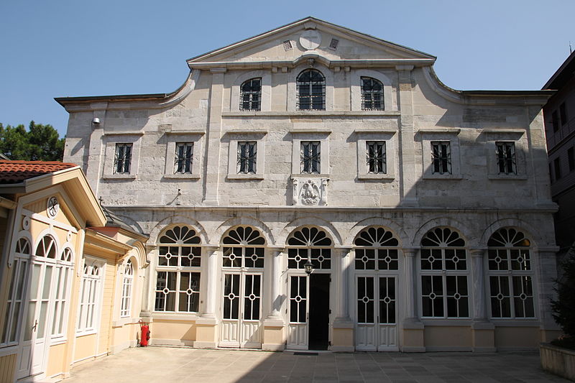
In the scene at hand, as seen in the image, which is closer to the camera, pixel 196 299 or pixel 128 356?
pixel 128 356

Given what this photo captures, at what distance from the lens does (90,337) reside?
11.5 meters

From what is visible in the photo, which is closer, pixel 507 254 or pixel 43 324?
pixel 43 324

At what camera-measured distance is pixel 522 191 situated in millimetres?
14820

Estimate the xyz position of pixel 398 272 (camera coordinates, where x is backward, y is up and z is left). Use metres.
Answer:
(-14.45, -2.55, -3.49)

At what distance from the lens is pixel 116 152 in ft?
52.4

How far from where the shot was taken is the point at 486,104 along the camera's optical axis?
50.8 ft

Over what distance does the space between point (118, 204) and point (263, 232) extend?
5.03 m

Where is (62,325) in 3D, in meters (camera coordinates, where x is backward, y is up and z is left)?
(-9.72, -2.82, 4.76)

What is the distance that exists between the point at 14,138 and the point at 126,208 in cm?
1681

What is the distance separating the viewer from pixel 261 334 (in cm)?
1420

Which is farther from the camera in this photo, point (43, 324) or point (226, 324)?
point (226, 324)

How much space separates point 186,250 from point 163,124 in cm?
445

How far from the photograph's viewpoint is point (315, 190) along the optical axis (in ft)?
48.7

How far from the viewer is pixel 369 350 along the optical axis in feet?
45.8

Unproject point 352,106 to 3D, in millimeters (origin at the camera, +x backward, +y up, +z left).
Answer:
(-15617, 2877, -2207)

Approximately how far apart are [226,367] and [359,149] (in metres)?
7.94

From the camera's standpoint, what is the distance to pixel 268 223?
582 inches

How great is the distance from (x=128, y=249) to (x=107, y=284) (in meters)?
1.10

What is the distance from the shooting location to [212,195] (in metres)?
15.1

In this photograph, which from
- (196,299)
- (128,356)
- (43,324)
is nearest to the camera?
(43,324)

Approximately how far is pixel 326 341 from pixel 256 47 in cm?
1047

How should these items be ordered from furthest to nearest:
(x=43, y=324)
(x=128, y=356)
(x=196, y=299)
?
(x=196, y=299), (x=128, y=356), (x=43, y=324)
